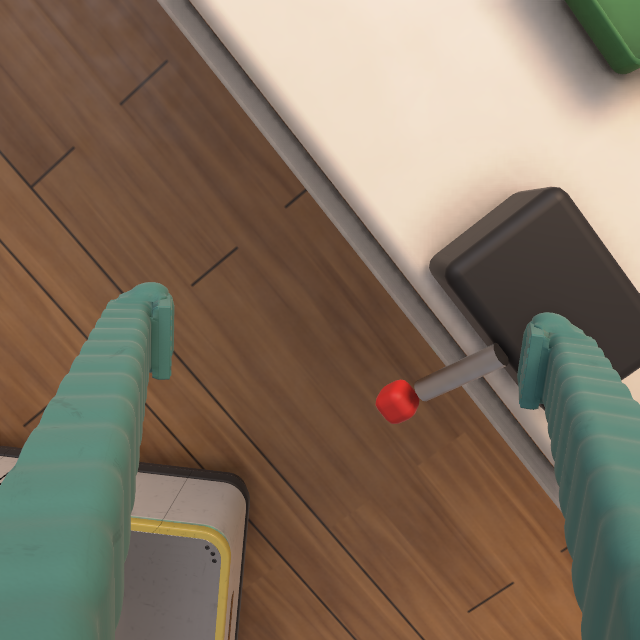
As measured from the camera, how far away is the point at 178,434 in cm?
121.6

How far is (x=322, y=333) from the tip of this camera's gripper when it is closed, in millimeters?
856

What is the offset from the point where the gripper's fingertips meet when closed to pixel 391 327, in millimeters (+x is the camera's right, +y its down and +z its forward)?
(139, 6, 848)

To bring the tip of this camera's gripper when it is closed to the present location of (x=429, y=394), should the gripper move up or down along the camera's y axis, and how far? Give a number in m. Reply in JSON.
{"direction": "down", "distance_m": 0.041}

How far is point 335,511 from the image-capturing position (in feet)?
4.056

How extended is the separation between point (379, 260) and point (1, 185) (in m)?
1.010

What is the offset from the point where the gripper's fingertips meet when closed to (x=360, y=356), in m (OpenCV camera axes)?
(0.074, 0.069, 0.862)

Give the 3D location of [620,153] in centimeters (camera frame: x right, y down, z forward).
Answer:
(21.8, -12.1, 38.8)

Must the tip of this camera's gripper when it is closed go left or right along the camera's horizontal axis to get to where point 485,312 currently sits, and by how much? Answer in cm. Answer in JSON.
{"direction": "right", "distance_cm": 8.9}

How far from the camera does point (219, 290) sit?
1150mm

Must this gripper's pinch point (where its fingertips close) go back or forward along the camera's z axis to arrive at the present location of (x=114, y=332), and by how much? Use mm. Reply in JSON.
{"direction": "back", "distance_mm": 91}

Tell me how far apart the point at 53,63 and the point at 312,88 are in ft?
3.073

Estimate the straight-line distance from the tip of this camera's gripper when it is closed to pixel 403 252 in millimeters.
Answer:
133

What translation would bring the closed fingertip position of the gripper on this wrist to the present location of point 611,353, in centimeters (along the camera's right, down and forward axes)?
(16.8, 1.1, 3.3)

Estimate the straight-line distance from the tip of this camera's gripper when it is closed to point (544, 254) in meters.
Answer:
0.134

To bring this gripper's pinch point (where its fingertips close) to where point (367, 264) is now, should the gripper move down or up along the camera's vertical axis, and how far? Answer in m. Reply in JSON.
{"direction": "up", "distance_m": 0.058}

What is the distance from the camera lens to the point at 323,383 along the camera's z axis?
3.870 ft

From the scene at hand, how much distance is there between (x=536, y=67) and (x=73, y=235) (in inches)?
40.14

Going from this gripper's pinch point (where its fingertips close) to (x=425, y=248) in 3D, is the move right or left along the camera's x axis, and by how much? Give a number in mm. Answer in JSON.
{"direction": "right", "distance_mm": 66}

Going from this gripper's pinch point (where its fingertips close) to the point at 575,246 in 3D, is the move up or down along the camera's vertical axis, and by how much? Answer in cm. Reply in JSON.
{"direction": "up", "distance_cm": 5.5}
